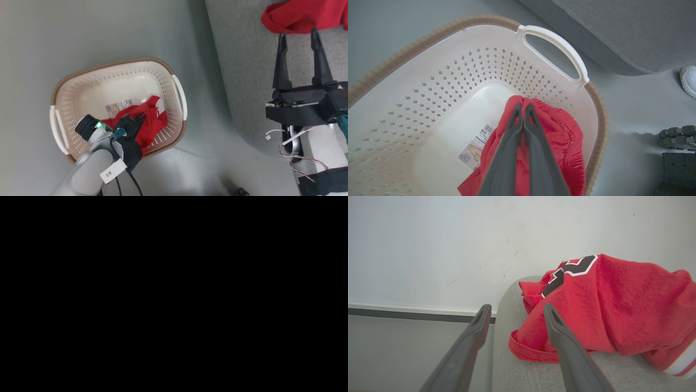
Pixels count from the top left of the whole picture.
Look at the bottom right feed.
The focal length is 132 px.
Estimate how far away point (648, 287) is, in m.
0.124
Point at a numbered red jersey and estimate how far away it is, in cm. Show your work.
Location: (619, 305)
Opposite edges: (601, 351), (608, 256)
Apparent span = √((608 - 601)² + (351 - 256)²) = 95 px
Physical span ≈ 10.1 cm
Depth = focal length × physical span / apparent span = 132 × 10.1 / 95 = 14.0 cm
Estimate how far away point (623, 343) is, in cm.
12.6
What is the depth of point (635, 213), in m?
0.406
